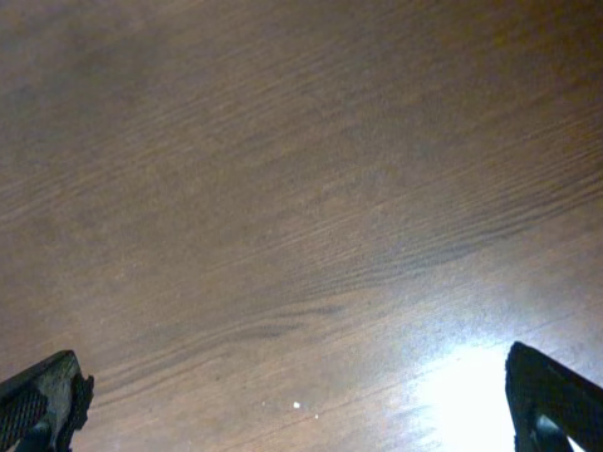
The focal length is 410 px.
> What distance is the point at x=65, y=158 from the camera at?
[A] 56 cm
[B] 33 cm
B
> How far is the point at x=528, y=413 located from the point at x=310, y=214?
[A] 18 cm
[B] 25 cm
B
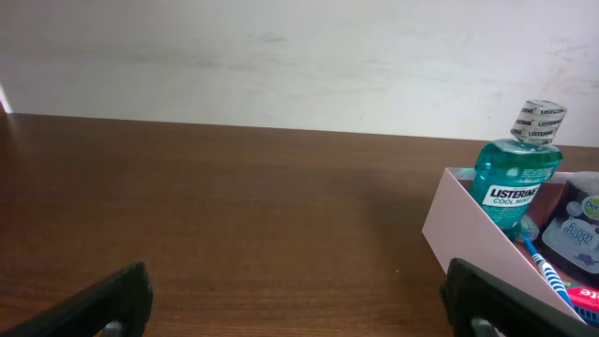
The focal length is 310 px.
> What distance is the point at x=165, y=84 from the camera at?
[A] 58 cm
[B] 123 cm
A
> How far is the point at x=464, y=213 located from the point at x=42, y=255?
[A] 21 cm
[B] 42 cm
B
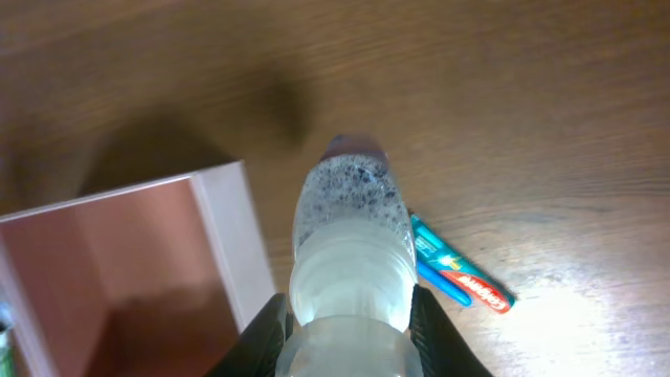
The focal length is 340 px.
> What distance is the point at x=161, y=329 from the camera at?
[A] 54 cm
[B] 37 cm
B
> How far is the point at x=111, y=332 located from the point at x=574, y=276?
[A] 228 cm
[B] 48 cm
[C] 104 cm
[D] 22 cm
B
